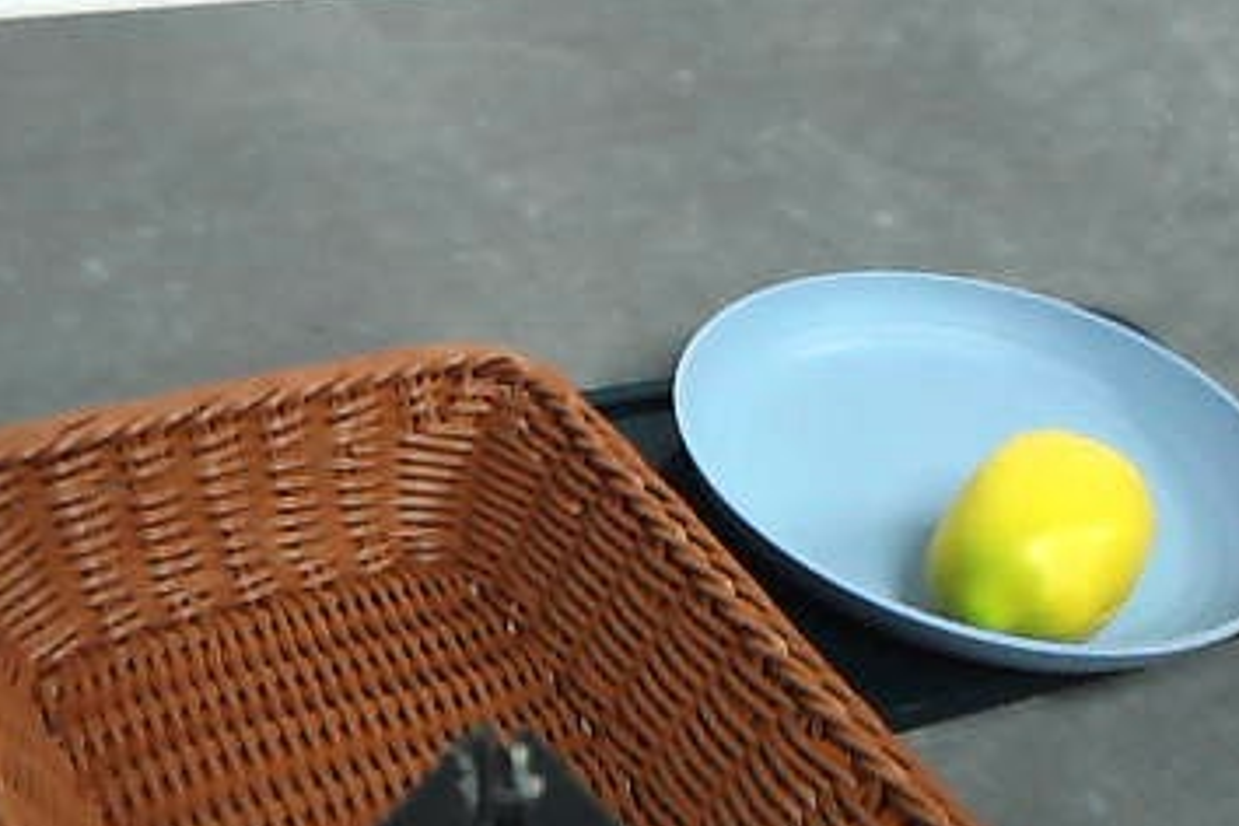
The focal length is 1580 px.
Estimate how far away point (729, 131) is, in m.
0.738
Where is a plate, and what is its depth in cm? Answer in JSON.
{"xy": [841, 400], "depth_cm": 56.8}
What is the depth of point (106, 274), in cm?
58.9
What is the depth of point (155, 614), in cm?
43.5
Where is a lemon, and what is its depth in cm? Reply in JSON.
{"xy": [1037, 551], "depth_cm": 44.0}
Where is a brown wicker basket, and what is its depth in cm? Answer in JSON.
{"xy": [197, 621], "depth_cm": 44.0}
